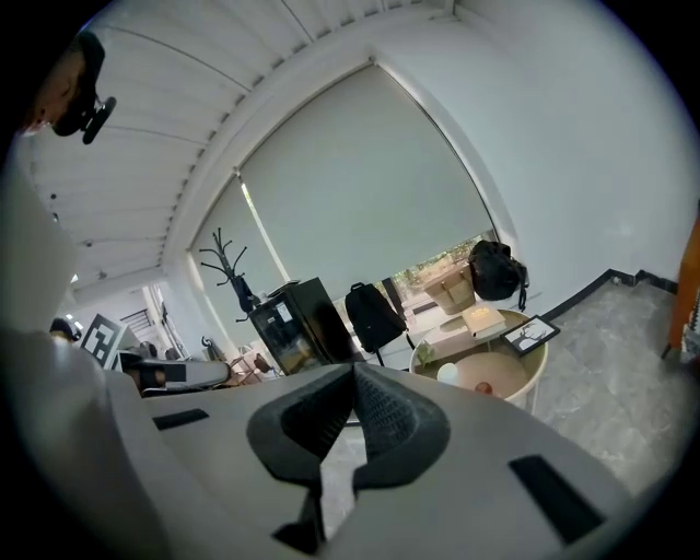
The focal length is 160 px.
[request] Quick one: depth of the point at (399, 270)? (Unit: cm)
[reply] 130.1 cm
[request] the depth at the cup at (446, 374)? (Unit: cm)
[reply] 47.1 cm
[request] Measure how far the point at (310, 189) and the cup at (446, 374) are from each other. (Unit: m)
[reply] 1.604 m
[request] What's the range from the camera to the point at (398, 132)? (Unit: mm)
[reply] 1033 mm
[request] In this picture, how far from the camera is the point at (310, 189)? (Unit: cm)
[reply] 135.5 cm
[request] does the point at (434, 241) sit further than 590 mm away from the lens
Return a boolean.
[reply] True
